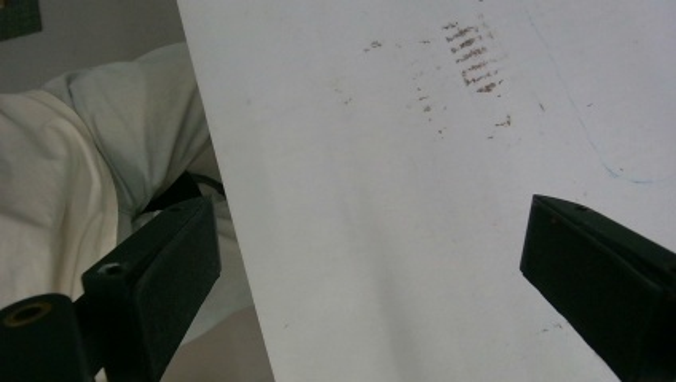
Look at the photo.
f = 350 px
> What depth would a depth sensor at the camera report for pixel x=667, y=279? No need to be exact.
61 millimetres
> Pixel x=55, y=120 or pixel x=364, y=88: which one is nearer the camera?
Pixel x=364, y=88
> camera to the paper at x=415, y=199 distance pls
No need to be exact.
282 millimetres
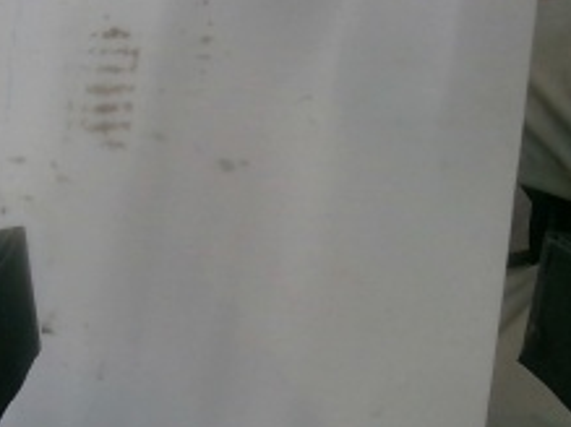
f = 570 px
> What depth would a depth sensor at the camera report for pixel x=152, y=318? No need to be exact.
322 millimetres
> camera to pixel x=303, y=193 distance pls
No need to be exact.
329 millimetres
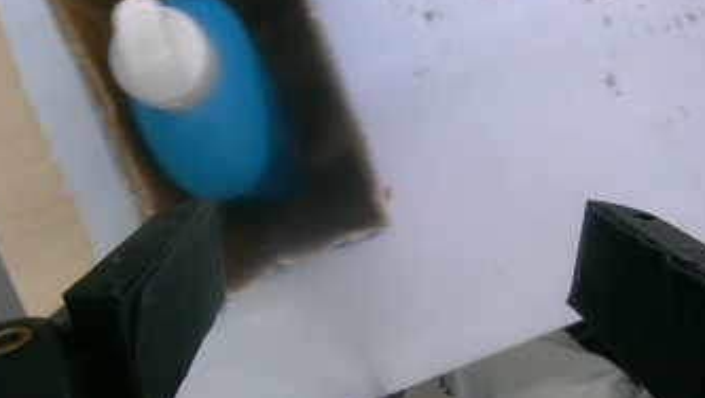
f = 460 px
> What depth would a depth sensor at the camera report for pixel x=424, y=208? No need to be exact.
347 millimetres
> camera to pixel x=166, y=386 distance pls
No need to be exact.
74 millimetres
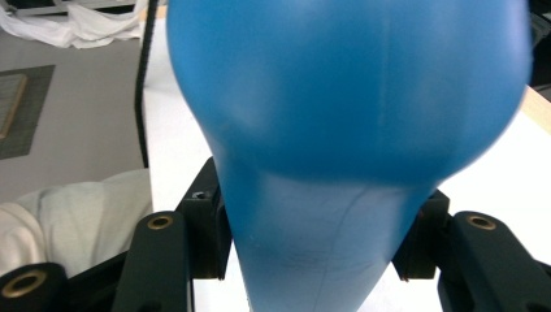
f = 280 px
> What depth would a depth sensor at the camera report for the bottle at x=345, y=130? No need to be exact.
41 millimetres
> camera to pixel x=153, y=35 distance pls
No need to be exact.
499 millimetres
